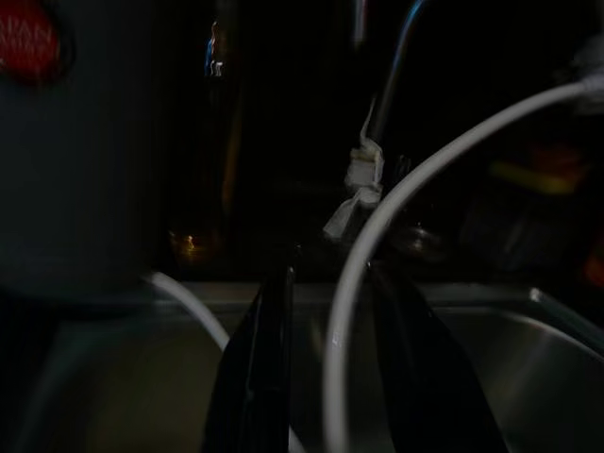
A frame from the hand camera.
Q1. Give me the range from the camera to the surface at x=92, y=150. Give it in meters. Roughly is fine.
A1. 0.22 meters.

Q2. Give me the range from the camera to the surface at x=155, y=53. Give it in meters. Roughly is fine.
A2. 0.22 meters.

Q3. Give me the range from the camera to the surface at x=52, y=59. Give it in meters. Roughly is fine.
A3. 0.19 meters.

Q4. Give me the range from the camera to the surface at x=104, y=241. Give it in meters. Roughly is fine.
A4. 0.25 meters.

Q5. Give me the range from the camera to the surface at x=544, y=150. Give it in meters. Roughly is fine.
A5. 0.45 meters.

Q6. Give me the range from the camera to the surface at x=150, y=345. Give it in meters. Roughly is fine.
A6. 0.29 meters.

